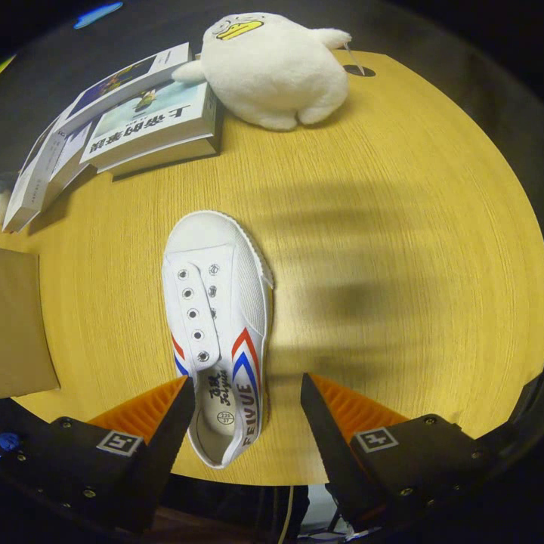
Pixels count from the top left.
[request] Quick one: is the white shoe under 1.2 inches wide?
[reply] No
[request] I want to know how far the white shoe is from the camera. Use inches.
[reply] 7.3 inches
